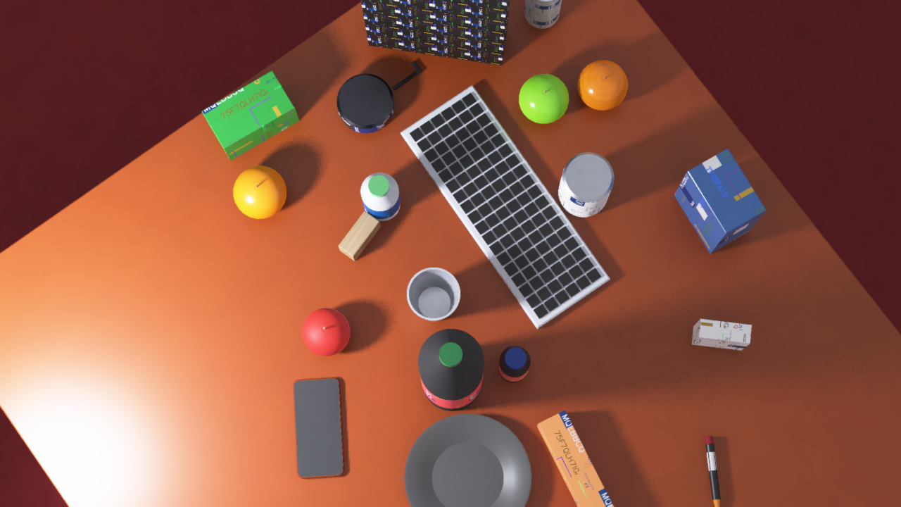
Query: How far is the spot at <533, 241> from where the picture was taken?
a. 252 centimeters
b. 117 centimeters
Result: a. 252 centimeters
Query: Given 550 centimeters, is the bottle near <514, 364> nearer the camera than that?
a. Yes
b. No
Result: a. Yes
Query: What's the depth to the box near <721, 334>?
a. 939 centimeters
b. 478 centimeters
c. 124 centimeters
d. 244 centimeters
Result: d. 244 centimeters
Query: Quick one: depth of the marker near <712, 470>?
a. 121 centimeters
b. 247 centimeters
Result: b. 247 centimeters
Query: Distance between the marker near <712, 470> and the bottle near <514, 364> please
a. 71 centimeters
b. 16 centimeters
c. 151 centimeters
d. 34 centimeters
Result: d. 34 centimeters
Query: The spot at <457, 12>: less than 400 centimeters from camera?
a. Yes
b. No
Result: a. Yes
